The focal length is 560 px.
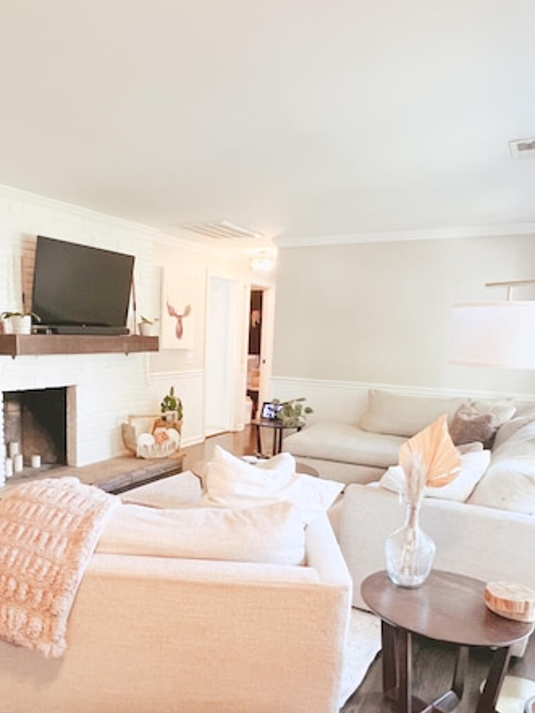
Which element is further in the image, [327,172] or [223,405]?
[223,405]

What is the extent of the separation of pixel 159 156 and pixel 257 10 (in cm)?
161

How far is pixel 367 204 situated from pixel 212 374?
3.42 m

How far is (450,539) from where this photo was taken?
2506mm

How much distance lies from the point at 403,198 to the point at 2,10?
322cm

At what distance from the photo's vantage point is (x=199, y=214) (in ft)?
16.8

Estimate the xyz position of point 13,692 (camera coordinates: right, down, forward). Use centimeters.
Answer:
(-89, 118, 175)

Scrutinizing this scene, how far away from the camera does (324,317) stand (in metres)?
6.34

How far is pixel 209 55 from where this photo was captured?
230 cm

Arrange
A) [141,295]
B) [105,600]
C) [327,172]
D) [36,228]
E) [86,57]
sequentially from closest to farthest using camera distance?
1. [105,600]
2. [86,57]
3. [327,172]
4. [36,228]
5. [141,295]

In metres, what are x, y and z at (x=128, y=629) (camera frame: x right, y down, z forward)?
(-0.45, 0.89, 1.68)

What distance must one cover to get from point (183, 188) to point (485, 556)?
3.14 m

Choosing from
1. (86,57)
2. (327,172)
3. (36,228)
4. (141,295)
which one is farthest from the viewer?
(141,295)

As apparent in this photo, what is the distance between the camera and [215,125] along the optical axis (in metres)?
3.01

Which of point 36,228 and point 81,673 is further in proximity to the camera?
point 36,228

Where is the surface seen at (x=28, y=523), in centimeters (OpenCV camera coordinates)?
(-81, 56, 176)

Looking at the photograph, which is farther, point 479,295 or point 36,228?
point 479,295

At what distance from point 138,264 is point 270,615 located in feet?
14.9

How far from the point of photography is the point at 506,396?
5557mm

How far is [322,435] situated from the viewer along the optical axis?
16.7ft

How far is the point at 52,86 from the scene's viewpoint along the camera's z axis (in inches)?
99.3

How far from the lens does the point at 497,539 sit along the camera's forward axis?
7.99ft

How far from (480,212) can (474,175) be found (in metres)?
1.23
